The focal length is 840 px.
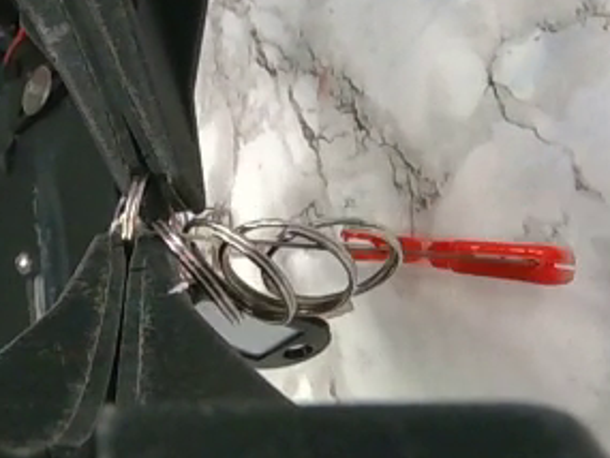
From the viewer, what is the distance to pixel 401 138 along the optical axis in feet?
0.910

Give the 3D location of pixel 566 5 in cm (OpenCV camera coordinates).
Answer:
(7.3, -6.3, 24.6)

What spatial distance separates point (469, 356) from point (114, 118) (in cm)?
13.8

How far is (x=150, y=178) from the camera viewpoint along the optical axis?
146 mm

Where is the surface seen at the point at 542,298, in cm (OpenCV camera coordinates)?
(6.0, 1.7, 23.3)

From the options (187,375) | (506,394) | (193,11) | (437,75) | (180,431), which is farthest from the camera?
(437,75)

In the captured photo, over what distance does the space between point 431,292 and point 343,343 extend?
1.39 inches

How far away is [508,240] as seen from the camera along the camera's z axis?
24.3 centimetres

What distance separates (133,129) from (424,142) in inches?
5.69

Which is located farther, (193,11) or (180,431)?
(193,11)

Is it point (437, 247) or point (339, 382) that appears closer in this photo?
point (437, 247)

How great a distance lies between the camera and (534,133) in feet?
0.801

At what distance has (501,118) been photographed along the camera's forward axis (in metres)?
0.252

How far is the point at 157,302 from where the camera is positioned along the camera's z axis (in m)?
0.108

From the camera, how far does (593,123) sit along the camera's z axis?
233 millimetres

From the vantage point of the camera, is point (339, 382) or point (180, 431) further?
point (339, 382)

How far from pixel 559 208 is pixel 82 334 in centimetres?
16.7

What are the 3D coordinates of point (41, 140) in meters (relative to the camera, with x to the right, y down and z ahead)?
(-0.147, -0.049, 0.454)

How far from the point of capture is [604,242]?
22.4 cm

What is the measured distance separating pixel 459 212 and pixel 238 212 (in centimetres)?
9.8

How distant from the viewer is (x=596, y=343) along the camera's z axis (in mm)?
221

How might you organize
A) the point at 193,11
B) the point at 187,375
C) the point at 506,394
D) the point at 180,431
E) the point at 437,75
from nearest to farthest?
1. the point at 180,431
2. the point at 187,375
3. the point at 193,11
4. the point at 506,394
5. the point at 437,75
